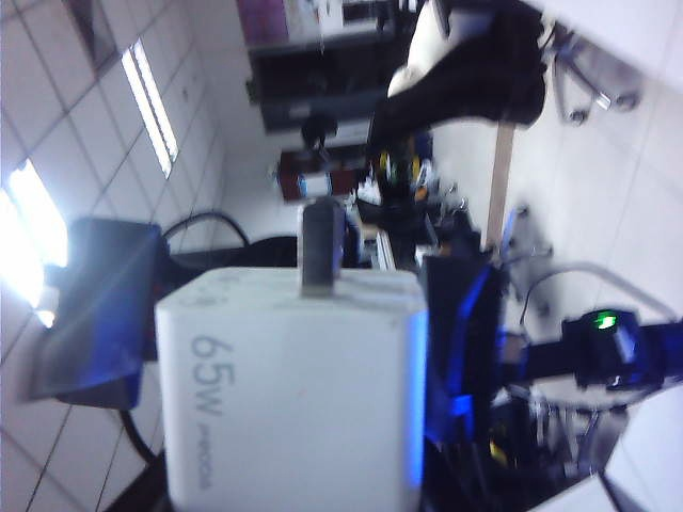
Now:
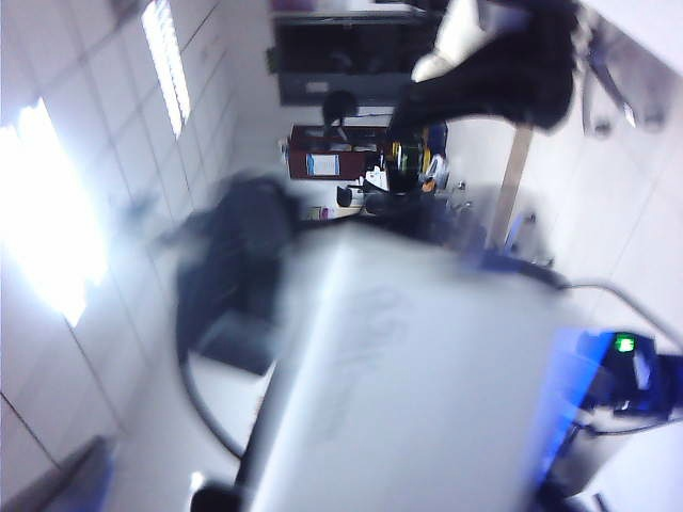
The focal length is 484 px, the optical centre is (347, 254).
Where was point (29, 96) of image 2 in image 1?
[17, 159]
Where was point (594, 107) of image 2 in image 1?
[566, 96]
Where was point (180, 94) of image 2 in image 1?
[166, 133]
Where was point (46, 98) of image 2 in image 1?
[33, 158]
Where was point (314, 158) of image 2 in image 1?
[305, 181]
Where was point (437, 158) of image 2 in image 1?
[425, 166]
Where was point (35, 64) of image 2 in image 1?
[20, 124]
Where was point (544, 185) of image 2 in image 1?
[532, 178]
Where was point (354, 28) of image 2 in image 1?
[328, 52]
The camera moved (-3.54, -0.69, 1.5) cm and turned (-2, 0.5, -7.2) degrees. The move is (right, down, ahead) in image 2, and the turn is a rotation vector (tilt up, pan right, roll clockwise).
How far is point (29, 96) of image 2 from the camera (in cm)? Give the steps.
In image 1: (17, 159)
Lens distortion: small
Corrected for the turn = (17, 159) rotated by (2, -0.5, 7.2) degrees = (24, 99)
Disparity in x = 24 − 29 = -5 px, too small to triangulate
Estimated depth ≈ 264.3 cm
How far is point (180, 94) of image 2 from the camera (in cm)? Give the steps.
In image 1: (166, 133)
Lens distortion: small
Corrected for the turn = (166, 133) rotated by (2, -0.5, 7.2) degrees = (177, 92)
Disparity in x = 177 − 180 = -3 px, too small to triangulate
Estimated depth ≈ 459.3 cm
